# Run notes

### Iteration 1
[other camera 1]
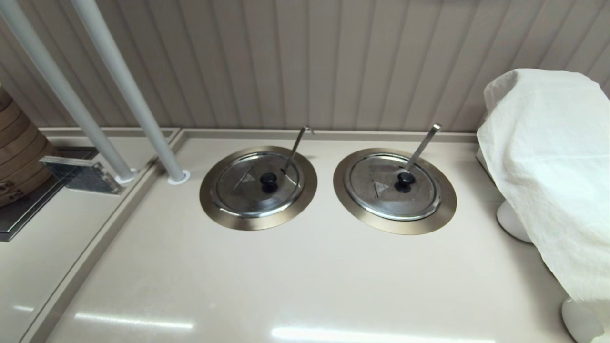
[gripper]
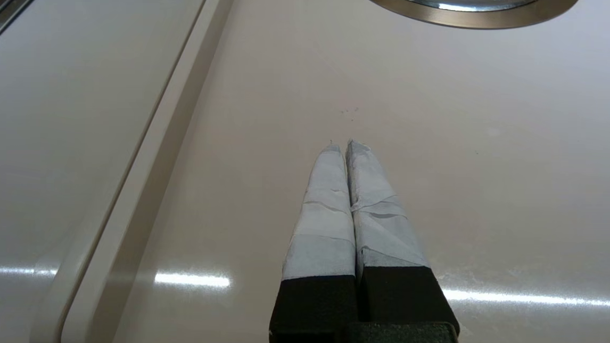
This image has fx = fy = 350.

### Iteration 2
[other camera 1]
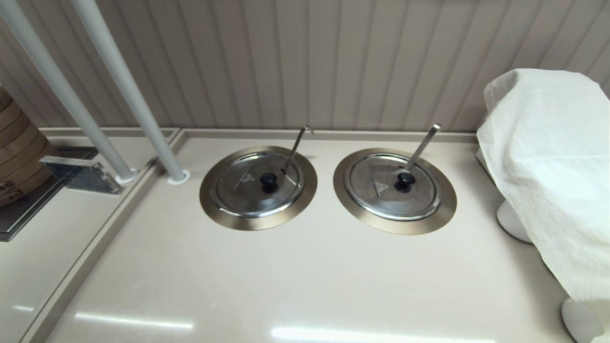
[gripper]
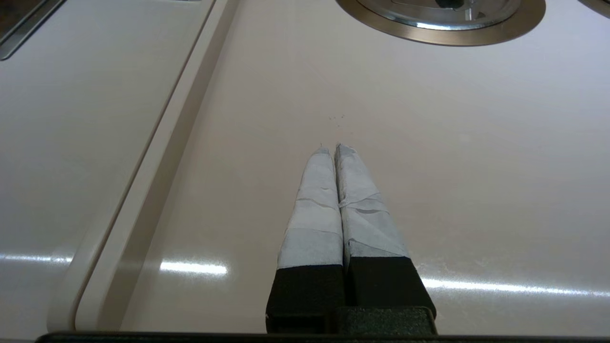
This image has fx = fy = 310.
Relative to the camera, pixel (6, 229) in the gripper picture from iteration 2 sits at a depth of 9.6 in.
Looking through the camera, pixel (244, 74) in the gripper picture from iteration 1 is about 13.8 in away.
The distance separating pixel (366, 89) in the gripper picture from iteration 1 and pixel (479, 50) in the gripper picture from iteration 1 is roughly 5.5 in.
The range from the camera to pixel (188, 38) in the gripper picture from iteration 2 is 14.2 in.
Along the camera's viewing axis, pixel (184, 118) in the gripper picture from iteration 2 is 11.7 in out.
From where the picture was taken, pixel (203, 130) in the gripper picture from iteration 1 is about 12.1 in away.
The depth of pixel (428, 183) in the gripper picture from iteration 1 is 10.5 in.
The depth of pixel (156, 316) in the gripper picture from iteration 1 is 8.5 in.
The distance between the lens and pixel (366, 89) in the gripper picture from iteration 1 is 13.0 in.
